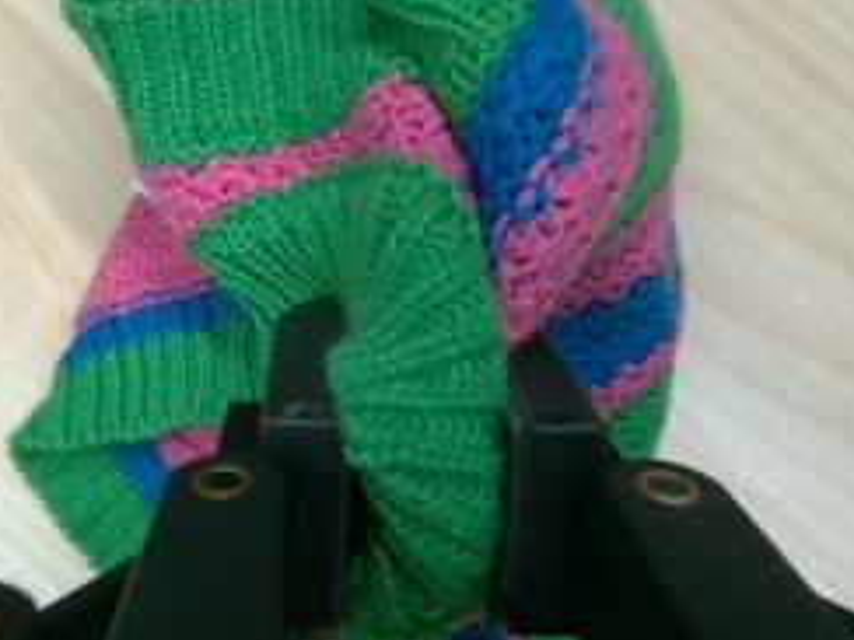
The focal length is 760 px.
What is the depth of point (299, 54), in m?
0.099
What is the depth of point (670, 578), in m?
0.058
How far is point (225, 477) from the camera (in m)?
0.072
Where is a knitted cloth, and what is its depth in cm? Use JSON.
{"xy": [372, 47], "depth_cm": 9.5}
